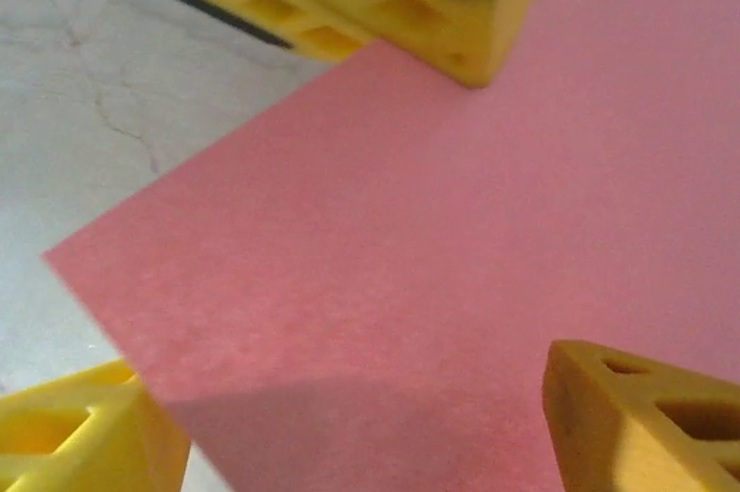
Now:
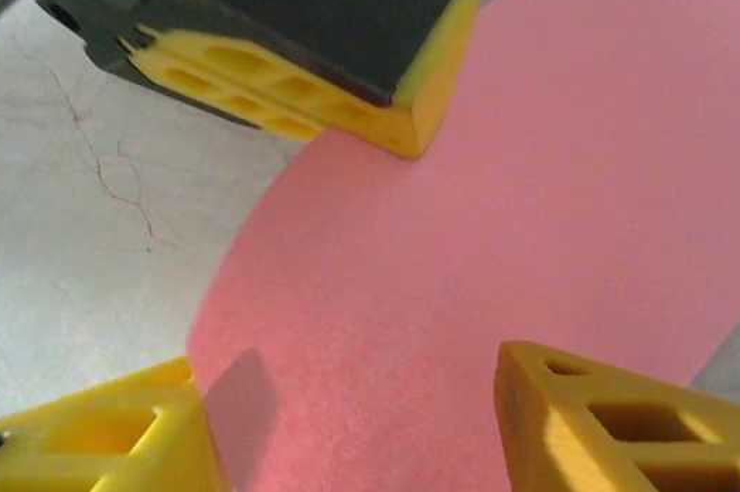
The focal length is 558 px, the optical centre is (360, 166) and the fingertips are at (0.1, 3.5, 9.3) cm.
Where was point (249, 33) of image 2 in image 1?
out of view
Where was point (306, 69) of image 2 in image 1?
out of view
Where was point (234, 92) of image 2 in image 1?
out of view
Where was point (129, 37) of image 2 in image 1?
out of view
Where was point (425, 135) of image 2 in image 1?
[498, 53]
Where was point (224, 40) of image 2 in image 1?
out of view
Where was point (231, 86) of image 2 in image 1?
out of view
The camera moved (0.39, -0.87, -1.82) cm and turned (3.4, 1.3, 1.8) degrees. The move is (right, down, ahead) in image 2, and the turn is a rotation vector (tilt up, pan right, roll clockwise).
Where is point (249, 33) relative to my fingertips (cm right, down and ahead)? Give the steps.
Match in image 1: out of view, so can't triangulate
Estimated depth ~ 7.4 cm
Right of the camera = (x - centre x) * depth / focal length = (249 - 360) * 7.4 / 558 = -1.5 cm
Down from the camera = (y - centre y) * depth / focal length = (33 - 166) * 7.4 / 558 = -1.8 cm
From the fingertips = (right, down, depth) - fingertips = (-1.5, -1.8, 7.4) - (0.1, 3.5, 9.3) = (-1.6, -5.3, -1.9) cm
Is that point where the fingertips would close? no
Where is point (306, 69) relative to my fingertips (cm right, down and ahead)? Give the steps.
Match in image 1: out of view, so can't triangulate
Estimated depth ~ 8.2 cm
Right of the camera = (x - centre x) * depth / focal length = (306 - 360) * 8.2 / 558 = -0.8 cm
Down from the camera = (y - centre y) * depth / focal length = (69 - 166) * 8.2 / 558 = -1.4 cm
From the fingertips = (right, down, depth) - fingertips = (-0.8, -1.4, 8.2) - (0.1, 3.5, 9.3) = (-0.9, -4.9, -1.1) cm
Is that point where the fingertips would close? no
